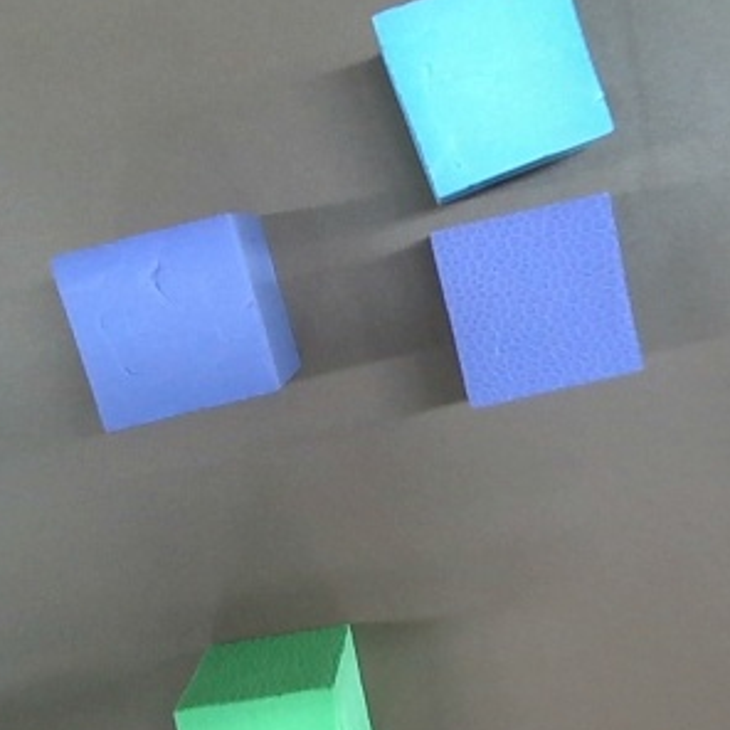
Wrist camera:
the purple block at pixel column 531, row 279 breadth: 59 millimeters
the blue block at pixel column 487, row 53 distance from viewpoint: 299 millimeters
